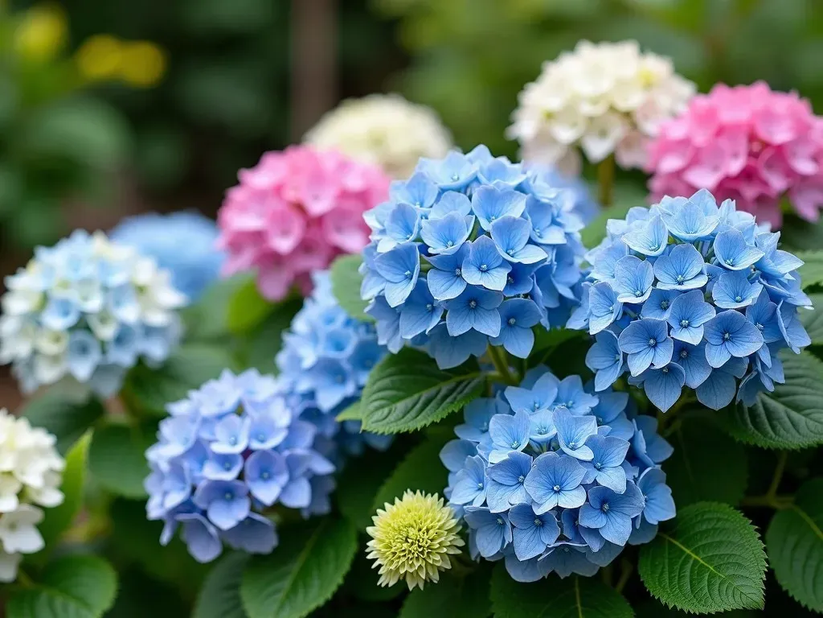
**Question:** how long is the thing, the white hydrangea flower head near (596, 106)
**Answer:** Approximately 15.3 cm.

**Question:** The white hydrangea flower head near (596, 106) to the broad textured leaf near (415, 392), how far?
**Answer:** Roughly 32.8 cm in a straight line.

**Question:** Of the two, the white hydrangea flower head near (596, 106) and the broad textured leaf near (415, 392), which one is farther back?
**Answer:** The white hydrangea flower head is farther.

